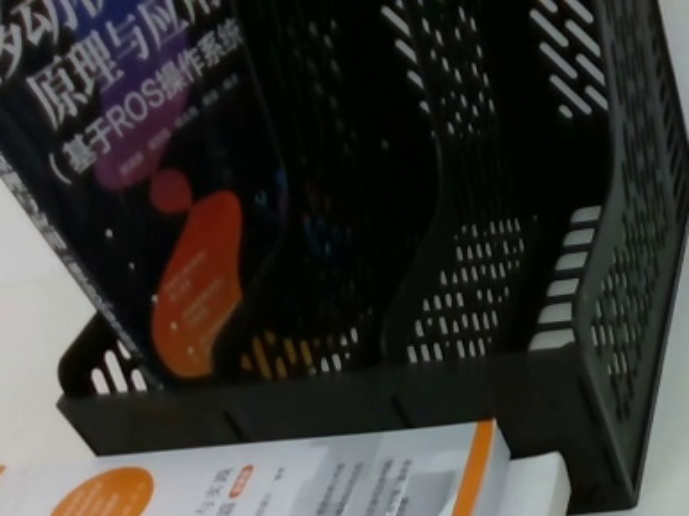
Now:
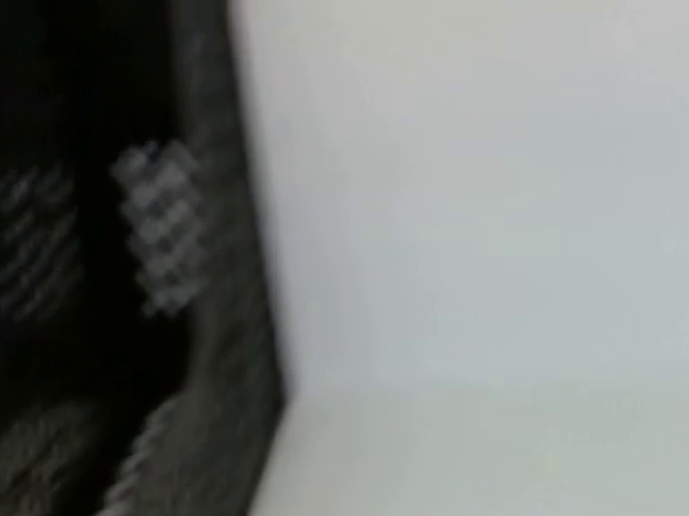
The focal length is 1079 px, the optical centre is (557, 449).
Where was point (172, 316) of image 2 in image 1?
[589, 120]
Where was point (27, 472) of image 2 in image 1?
[482, 281]
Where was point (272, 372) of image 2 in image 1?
[681, 161]
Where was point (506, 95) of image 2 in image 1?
out of view
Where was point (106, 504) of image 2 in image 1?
[548, 304]
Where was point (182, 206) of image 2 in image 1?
[586, 4]
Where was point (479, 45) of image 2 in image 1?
out of view
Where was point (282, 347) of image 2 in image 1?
[688, 134]
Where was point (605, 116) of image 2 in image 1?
out of view
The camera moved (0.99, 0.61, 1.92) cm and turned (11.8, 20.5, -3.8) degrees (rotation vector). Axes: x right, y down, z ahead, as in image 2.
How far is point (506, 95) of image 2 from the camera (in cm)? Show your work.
In image 1: out of view, so can't triangulate
Depth by eye ≈ 56.5 cm
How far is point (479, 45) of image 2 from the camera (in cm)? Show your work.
In image 1: out of view, so can't triangulate
Depth by eye ≈ 55.1 cm
